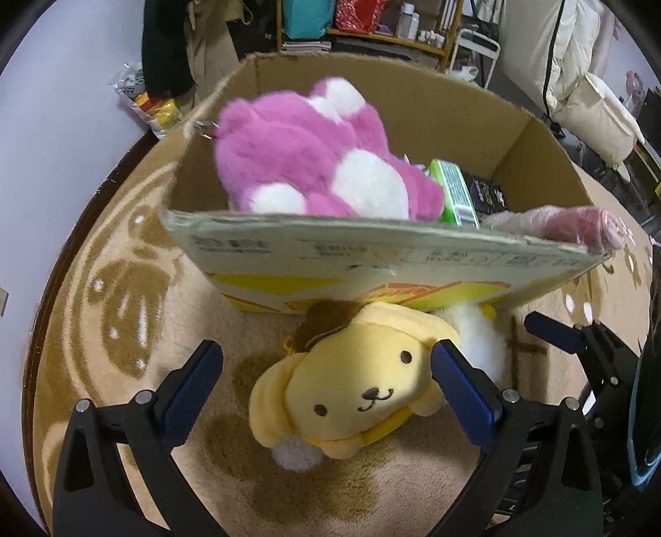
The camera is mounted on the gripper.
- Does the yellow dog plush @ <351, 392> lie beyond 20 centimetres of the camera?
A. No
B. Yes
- A
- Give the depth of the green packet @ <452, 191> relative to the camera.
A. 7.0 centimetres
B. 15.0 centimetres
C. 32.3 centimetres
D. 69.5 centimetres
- B
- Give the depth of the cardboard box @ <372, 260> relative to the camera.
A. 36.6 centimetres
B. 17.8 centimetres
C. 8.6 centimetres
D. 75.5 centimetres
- C
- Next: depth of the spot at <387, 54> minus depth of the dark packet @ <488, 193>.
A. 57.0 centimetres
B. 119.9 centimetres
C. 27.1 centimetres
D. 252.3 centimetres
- A
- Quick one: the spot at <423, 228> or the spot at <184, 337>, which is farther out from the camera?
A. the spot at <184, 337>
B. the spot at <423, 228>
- A
